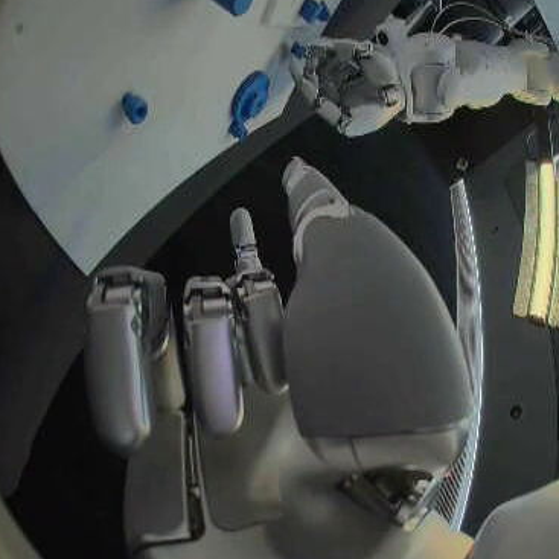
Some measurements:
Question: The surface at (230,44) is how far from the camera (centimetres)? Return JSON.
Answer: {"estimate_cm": 13.3}

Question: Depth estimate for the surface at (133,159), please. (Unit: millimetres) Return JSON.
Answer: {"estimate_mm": 138}

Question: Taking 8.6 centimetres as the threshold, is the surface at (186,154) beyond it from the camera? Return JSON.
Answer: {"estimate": true}

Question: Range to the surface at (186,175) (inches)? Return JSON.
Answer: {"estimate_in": 9.3}

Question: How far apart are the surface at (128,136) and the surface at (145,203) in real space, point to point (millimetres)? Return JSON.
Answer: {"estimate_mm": 86}

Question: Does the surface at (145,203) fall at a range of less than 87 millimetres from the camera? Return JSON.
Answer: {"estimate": false}

